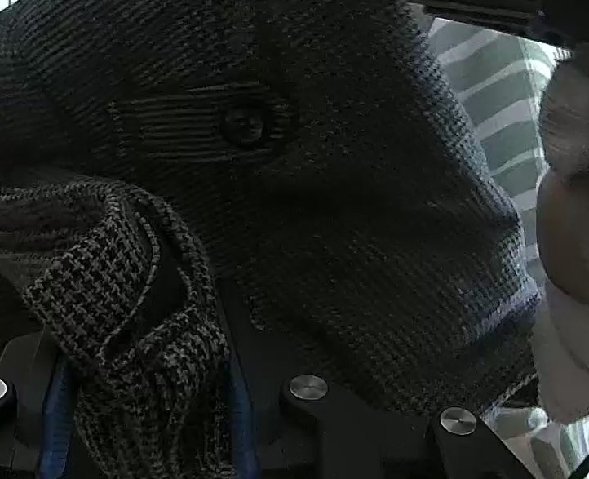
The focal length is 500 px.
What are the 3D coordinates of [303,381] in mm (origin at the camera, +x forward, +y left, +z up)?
(83, -2, -24)

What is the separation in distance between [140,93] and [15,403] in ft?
0.28

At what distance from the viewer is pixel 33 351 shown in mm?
87

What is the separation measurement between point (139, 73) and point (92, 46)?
0.02 meters

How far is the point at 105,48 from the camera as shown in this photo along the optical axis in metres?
0.12

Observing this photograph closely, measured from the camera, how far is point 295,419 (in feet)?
0.26

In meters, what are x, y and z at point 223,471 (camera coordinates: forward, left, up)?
(0.107, 0.013, -0.054)

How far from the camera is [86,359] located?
0.290 ft

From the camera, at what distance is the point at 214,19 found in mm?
119

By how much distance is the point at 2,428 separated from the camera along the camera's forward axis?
0.07 metres

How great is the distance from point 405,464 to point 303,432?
1.8 centimetres

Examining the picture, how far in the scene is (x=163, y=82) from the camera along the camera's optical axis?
12.3cm

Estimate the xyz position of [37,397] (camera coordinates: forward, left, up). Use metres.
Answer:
(0.074, 0.041, -0.029)

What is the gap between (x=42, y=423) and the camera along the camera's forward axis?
0.07 m

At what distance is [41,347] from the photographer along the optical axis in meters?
0.09
